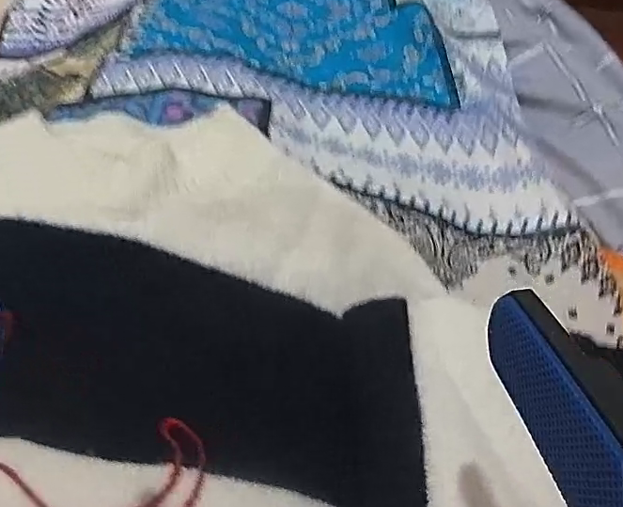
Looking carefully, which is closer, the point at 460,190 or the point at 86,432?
the point at 86,432

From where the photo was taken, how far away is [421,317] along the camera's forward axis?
10.01 inches

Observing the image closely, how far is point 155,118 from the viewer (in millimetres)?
332

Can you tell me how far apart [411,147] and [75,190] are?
220 mm

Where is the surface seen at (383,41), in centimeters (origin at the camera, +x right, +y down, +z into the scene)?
(6.3, -17.5, 46.1)

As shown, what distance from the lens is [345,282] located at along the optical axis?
0.27 metres

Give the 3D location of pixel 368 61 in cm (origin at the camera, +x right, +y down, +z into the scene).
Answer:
(4.7, -14.8, 43.6)

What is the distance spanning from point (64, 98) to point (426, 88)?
267 mm

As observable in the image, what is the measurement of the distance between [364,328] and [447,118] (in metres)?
0.21

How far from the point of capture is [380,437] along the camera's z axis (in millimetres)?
216

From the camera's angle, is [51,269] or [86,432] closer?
[86,432]

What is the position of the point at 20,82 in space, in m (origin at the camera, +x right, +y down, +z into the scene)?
(-0.254, -0.142, 0.443)

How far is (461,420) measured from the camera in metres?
0.21

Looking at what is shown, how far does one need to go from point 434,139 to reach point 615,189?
154 mm

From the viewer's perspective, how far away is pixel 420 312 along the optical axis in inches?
10.08

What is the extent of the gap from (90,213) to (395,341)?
0.479 feet

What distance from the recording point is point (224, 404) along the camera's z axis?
0.22m

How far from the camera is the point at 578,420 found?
0.09 meters

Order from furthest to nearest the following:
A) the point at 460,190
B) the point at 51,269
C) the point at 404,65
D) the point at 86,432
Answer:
the point at 404,65 → the point at 460,190 → the point at 51,269 → the point at 86,432

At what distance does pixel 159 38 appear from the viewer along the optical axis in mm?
391

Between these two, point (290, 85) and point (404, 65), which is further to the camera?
point (404, 65)

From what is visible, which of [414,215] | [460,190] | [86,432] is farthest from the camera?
[460,190]

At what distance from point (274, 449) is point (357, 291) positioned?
8.9 cm
